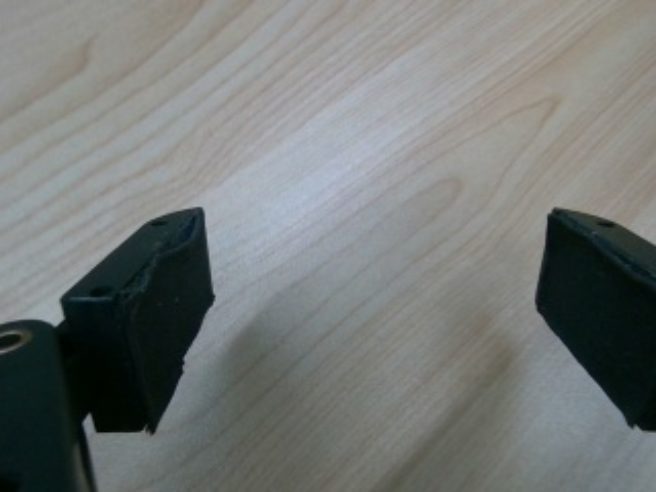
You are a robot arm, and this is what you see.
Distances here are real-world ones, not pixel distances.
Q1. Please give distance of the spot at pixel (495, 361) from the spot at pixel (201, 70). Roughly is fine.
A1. 5 inches

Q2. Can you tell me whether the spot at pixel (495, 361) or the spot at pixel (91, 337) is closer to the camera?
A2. the spot at pixel (91, 337)

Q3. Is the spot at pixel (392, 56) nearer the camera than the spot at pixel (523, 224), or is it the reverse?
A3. the spot at pixel (523, 224)

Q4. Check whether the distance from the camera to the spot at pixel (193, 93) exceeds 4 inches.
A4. yes

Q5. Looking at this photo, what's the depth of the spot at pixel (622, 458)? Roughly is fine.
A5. 4 inches

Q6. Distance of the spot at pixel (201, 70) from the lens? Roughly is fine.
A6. 6 inches

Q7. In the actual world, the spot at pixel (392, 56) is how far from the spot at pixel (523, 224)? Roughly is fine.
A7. 3 inches

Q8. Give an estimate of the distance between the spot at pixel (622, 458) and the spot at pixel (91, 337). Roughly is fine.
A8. 4 inches

